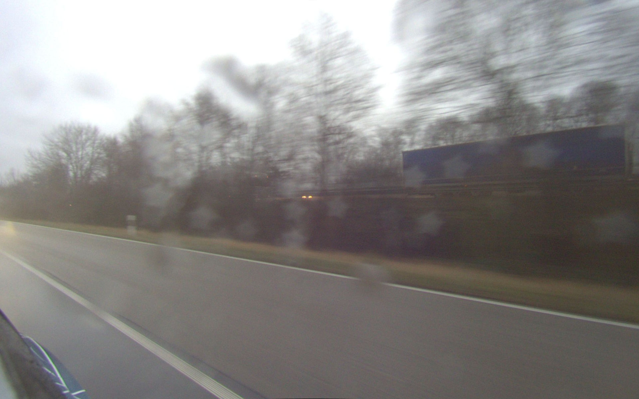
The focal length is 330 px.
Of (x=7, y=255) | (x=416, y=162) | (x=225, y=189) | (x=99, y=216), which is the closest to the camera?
(x=7, y=255)

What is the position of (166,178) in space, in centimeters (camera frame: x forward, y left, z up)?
(2437, 1089, 143)

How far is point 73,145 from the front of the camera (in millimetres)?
54225

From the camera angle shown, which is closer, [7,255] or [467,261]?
[467,261]

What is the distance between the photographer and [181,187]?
24.7 metres

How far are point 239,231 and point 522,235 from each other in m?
11.7

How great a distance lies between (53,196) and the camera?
37477mm

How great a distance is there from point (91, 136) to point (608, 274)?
63398 mm

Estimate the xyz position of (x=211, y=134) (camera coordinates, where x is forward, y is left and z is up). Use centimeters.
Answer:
(2524, 787, 469)

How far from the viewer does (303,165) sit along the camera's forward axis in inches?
605

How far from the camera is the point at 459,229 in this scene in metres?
10.7

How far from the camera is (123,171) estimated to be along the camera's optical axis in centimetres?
2756

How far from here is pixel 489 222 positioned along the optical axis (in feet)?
32.6

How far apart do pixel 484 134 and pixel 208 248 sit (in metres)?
9.74

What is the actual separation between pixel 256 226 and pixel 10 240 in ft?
36.1

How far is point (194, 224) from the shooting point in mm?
19385

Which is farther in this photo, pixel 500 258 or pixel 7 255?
pixel 7 255

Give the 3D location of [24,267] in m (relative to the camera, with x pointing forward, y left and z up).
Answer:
(8.15, 7.12, -1.65)

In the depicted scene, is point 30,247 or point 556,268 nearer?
point 556,268

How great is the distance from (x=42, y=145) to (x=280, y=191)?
168ft

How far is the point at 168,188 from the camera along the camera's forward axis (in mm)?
22918

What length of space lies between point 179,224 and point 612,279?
66.2 ft

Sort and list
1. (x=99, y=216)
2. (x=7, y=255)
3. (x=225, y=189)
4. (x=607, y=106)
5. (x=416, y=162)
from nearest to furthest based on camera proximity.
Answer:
(x=607, y=106) < (x=7, y=255) < (x=225, y=189) < (x=416, y=162) < (x=99, y=216)
